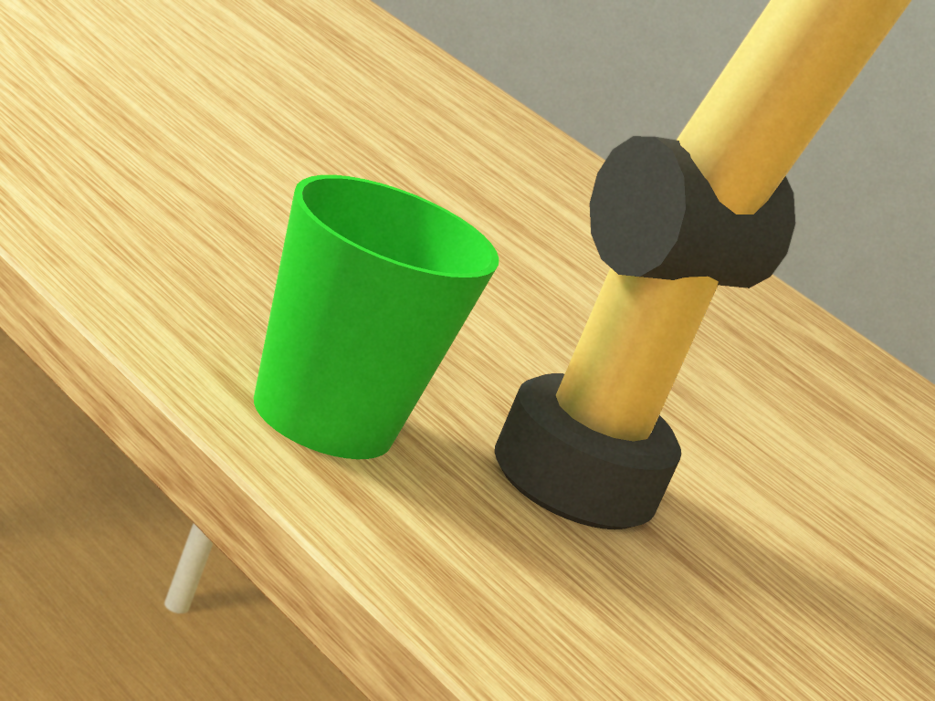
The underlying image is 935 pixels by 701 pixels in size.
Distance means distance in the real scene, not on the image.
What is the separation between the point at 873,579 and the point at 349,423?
0.798 ft

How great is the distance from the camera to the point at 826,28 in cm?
73.5

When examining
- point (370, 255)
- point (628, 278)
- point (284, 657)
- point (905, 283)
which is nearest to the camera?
point (370, 255)

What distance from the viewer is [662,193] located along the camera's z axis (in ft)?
2.545

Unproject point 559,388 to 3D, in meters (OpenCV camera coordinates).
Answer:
(0.037, 0.015, 0.835)

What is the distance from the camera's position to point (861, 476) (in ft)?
3.207

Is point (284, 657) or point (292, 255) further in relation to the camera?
point (284, 657)

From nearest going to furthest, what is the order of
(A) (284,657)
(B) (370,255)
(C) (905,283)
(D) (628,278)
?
1. (B) (370,255)
2. (D) (628,278)
3. (A) (284,657)
4. (C) (905,283)

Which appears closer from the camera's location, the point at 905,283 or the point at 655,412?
the point at 655,412

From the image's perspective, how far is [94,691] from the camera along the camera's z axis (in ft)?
6.978

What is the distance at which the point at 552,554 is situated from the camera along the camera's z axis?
0.791m

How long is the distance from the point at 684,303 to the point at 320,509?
0.533 feet

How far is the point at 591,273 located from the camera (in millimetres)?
1095

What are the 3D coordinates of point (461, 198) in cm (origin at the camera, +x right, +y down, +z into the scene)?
(-0.3, -8.2, 112.8)

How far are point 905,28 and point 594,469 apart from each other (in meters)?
3.103

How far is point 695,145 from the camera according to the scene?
2.545 ft

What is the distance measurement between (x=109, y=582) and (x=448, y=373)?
148.4 centimetres

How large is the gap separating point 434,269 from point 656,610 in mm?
161

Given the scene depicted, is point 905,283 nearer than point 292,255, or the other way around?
point 292,255

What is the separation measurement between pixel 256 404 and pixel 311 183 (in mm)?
89

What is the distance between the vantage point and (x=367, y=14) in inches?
55.20

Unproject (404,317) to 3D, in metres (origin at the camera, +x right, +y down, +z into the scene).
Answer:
(-0.023, -0.012, 0.765)

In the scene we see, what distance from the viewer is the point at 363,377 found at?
0.778 meters
